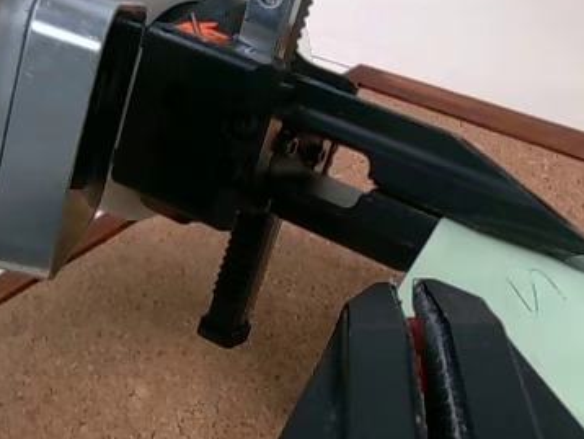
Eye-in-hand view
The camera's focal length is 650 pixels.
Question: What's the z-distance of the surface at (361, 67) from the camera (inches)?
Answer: 14.7 in

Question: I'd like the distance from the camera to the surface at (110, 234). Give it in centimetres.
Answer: 30.0 cm

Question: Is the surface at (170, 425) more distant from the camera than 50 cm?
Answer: no

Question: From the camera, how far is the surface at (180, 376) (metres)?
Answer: 0.221 m

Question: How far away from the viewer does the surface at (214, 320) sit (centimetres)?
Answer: 17.9 cm

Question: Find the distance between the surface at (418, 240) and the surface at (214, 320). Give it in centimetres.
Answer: 7.0 cm

